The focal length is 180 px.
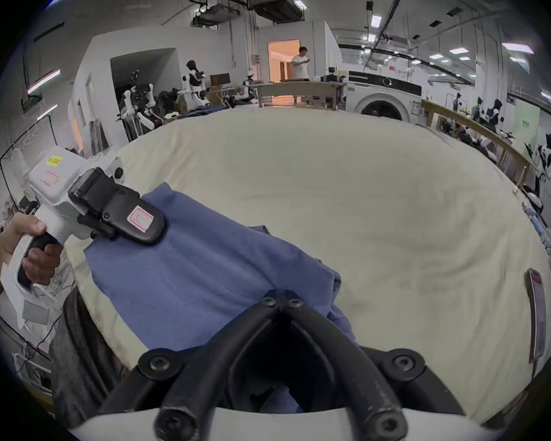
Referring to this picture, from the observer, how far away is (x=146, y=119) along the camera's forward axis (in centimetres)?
198.8

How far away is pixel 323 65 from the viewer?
13.096 feet

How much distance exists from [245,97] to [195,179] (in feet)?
12.59

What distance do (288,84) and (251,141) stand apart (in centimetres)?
124.5

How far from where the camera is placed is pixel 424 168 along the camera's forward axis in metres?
0.27

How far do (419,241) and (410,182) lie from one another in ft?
0.45

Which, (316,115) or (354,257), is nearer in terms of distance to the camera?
(354,257)

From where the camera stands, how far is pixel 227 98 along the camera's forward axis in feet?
11.39

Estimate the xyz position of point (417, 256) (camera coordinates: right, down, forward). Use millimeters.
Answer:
(144, 38, 137)

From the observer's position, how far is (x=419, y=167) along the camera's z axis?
26.9 centimetres

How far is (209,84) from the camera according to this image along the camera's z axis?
390.2 cm

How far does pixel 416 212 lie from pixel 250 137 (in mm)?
393

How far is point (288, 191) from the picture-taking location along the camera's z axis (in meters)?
0.23

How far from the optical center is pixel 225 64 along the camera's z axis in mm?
4035

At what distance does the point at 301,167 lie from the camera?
27.4cm

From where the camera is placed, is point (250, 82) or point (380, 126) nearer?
point (380, 126)

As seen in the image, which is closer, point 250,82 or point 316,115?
point 316,115

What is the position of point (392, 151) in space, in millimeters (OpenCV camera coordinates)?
(270, -158, 326)

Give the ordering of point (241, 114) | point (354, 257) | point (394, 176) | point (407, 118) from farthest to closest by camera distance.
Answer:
1. point (407, 118)
2. point (241, 114)
3. point (394, 176)
4. point (354, 257)

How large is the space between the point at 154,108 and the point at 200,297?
11.898ft

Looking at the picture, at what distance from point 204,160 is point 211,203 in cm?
15.8

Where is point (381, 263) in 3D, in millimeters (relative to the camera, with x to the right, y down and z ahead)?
(97, 40, 140)

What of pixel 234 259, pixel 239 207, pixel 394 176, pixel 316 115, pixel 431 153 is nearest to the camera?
pixel 234 259
